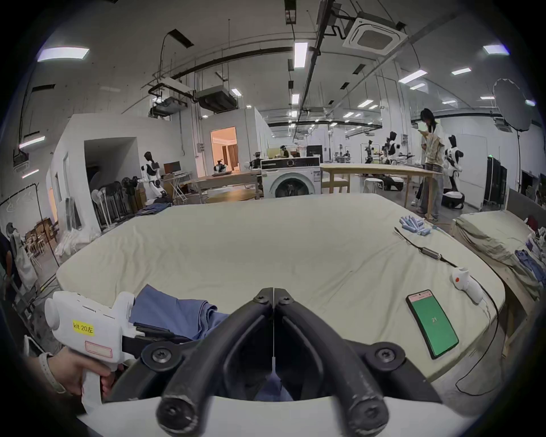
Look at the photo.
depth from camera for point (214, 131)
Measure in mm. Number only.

5837

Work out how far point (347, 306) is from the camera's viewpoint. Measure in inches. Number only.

10.6

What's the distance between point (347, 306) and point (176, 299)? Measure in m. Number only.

0.381

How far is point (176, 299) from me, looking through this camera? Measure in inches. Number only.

12.1

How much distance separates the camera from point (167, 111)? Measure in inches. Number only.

167.0

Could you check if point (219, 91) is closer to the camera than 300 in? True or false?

true

